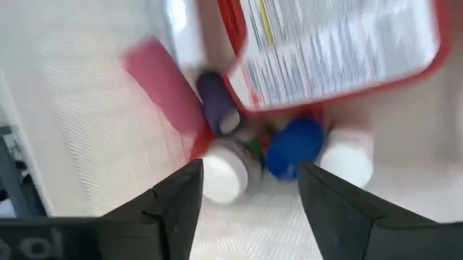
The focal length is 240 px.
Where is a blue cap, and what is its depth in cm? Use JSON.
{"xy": [296, 146], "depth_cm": 21.3}
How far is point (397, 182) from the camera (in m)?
0.249
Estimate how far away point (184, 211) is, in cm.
7.6
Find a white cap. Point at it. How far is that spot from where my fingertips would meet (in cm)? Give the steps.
Where the fingertips would meet: at (254, 172), depth ≈ 11.0 cm
White cap: at (226, 172), depth ≈ 22.2 cm
Forward = object depth - fingertip depth = 22.2 - 11.0 = 11.2 cm
Right of the fingertips ≈ -1.7 cm
Down from the fingertips ≈ 2.0 cm
Straight-line distance = √(forward² + right² + down²) = √(11.2² + (-1.7)² + 2.0²) = 11.5 cm
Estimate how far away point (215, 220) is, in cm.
25.1
